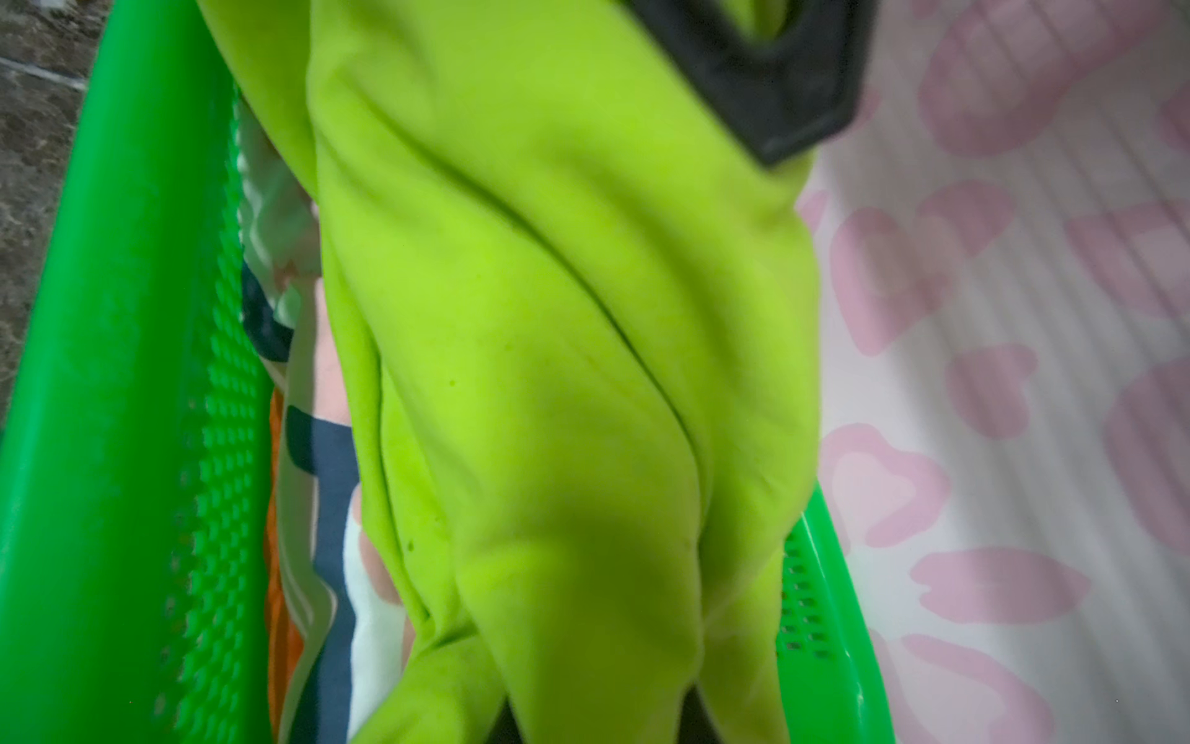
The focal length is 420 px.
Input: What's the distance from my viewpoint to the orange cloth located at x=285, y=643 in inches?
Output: 4
